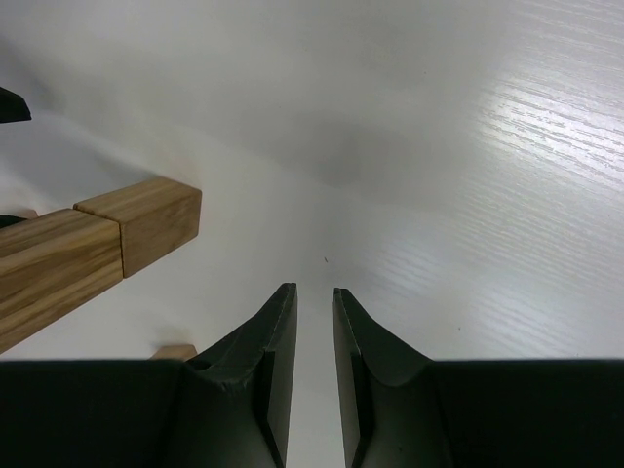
By my estimate, the spot at (254, 295) is 232 mm from the camera.
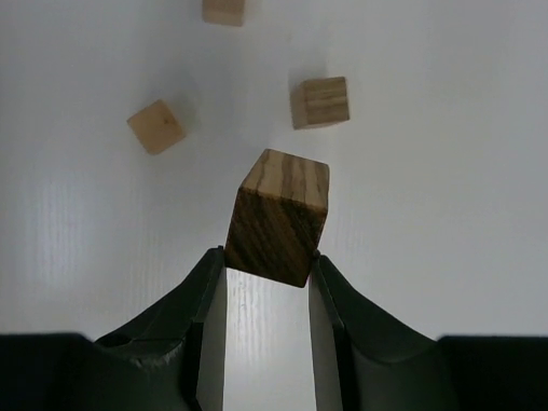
By my estimate, the darker-grained wood block seen at (277, 217) is 134 mm from the camera.
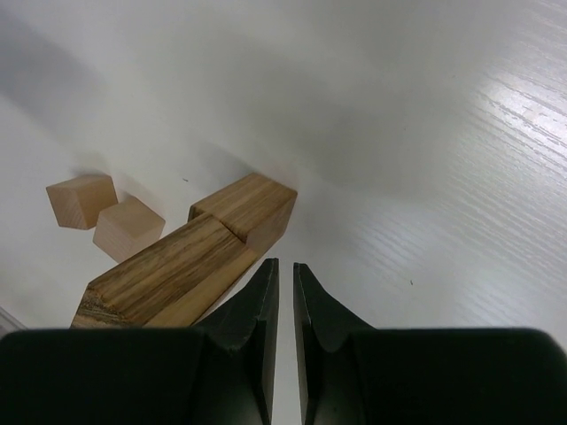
By my estimate, the tower seen at (190, 257) is 124 mm from the camera.
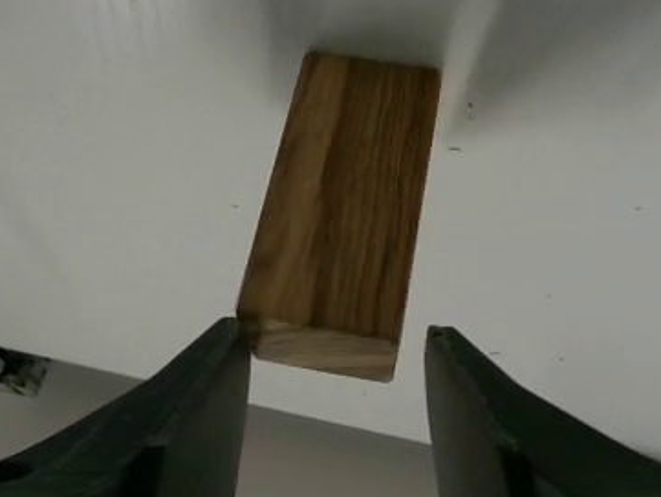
By my estimate, the wooden brick seen at (341, 213) is 133 mm from the camera.
